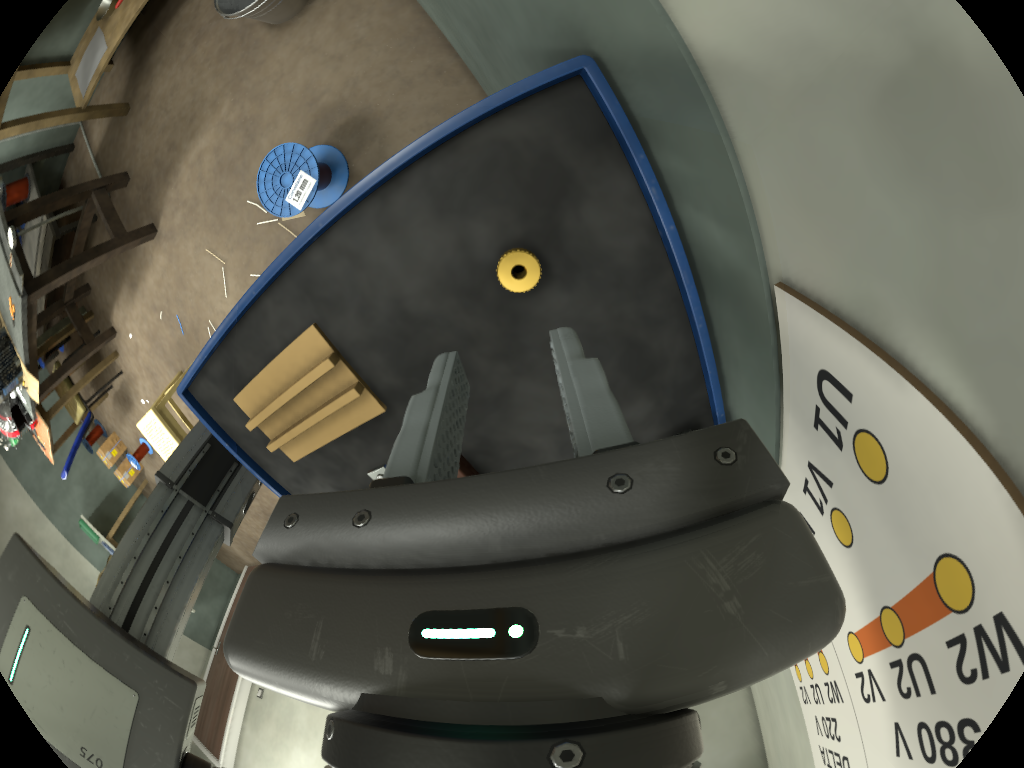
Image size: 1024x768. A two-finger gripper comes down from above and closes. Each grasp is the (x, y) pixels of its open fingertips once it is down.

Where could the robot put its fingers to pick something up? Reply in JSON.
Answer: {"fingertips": [[481, 271], [555, 264]]}

